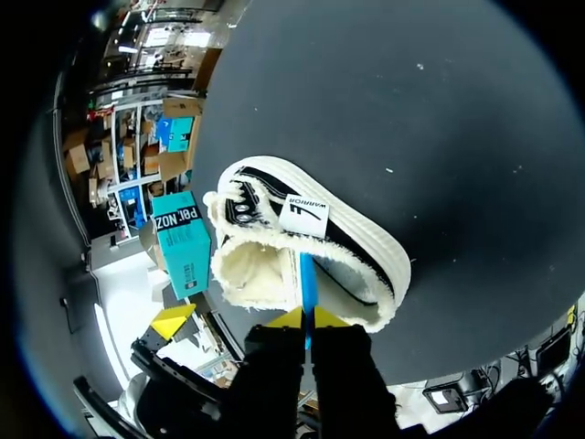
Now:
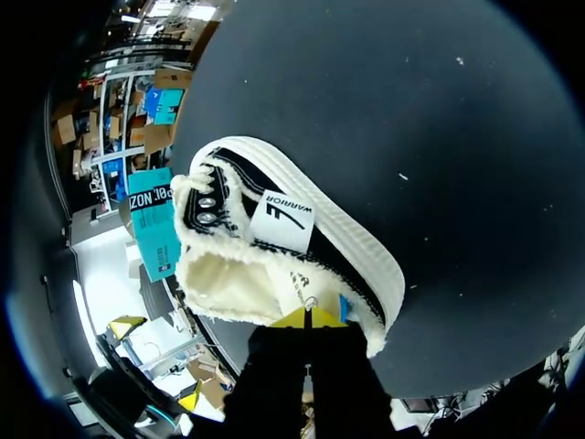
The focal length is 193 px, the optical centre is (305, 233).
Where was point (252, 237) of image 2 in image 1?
[281, 228]
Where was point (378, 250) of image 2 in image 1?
[381, 233]
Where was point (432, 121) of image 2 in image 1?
[409, 123]
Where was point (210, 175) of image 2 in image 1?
[240, 188]
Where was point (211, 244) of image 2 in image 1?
[251, 233]
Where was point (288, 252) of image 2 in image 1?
[310, 236]
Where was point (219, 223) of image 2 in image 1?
[255, 220]
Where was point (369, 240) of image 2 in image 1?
[375, 228]
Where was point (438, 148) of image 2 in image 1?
[416, 144]
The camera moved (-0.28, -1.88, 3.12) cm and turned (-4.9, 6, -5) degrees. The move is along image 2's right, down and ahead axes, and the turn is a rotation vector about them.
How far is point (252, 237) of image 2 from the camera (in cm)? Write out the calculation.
In image 1: (281, 228)
Lens distortion: small
Corrected for the turn = (281, 228) rotated by (4.9, -6, 5) degrees = (261, 208)
Parallax in y = 208 − 237 = -29 px
Pixels from centre = 208 − 233 = -25 px
Depth = (focal length × move down − pixels from centre × move ahead) / parallax = (193 × (-1.88) − (-25) × 3.12) / (-29) = (-362.84 − (-78)) / (-29) = -284.84 / (-29) = 9.8 cm
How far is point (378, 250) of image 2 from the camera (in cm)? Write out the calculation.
In image 1: (381, 233)
Lens distortion: small
Corrected for the turn = (381, 233) rotated by (4.9, -6, 5) degrees = (359, 222)
Parallax in y = 222 − 250 = -28 px
Pixels from centre = 222 − 233 = -11 px
Depth = (focal length × move down − pixels from centre × move ahead) / parallax = (193 × (-1.88) − (-11) × 3.12) / (-28) = (-362.84 − (-34.32)) / (-28) = -328.52 / (-28) = 11.7 cm
